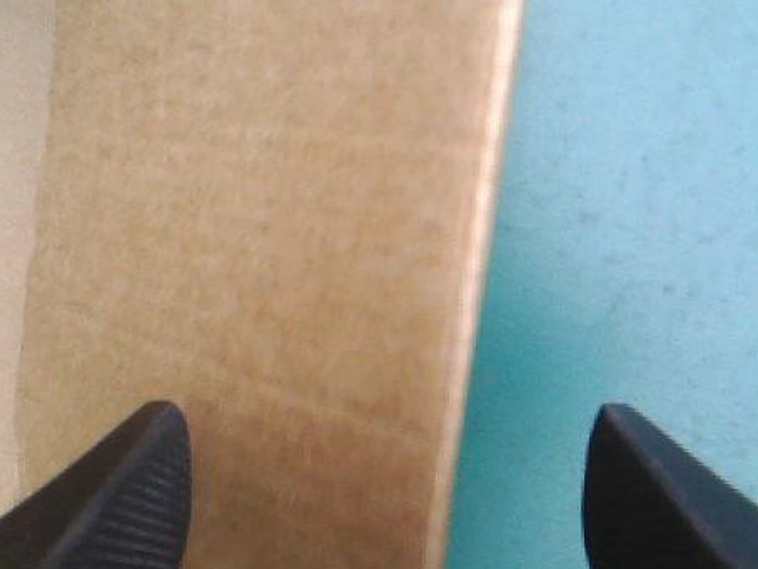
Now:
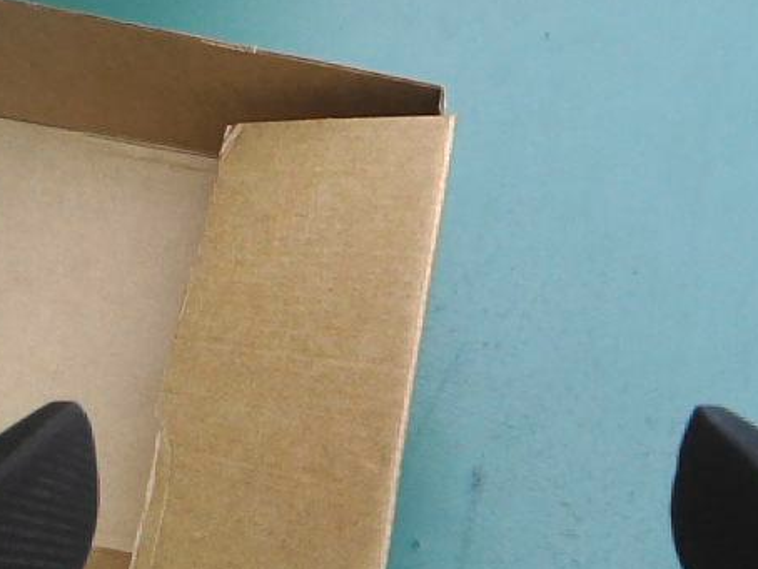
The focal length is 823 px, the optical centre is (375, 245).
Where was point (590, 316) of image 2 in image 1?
out of view
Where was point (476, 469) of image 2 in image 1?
hidden
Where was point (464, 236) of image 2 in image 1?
[652, 83]
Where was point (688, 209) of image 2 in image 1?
out of view
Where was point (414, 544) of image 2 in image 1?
out of view
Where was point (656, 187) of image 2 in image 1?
out of view
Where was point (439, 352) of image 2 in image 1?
[582, 298]
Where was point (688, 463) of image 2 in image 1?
on the gripper
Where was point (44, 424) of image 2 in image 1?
on the gripper
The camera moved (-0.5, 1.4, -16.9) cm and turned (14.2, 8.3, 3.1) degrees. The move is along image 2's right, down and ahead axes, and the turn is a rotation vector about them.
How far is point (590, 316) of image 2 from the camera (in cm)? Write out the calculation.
Match in image 1: out of view, so can't triangulate
Depth by eye ≈ 37.8 cm
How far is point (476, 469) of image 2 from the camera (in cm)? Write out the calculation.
Match in image 1: hidden, so can't triangulate
Depth by eye ≈ 36.2 cm
